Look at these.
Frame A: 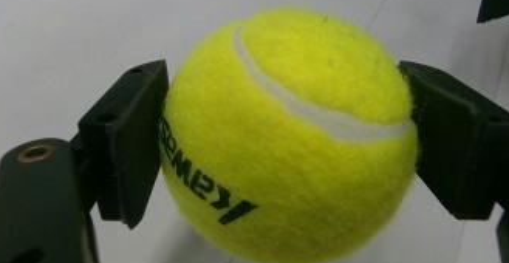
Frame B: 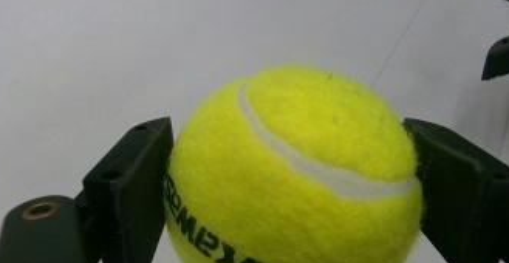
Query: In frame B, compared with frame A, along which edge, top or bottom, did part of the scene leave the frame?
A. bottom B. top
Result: A
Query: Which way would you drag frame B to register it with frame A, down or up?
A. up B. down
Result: A
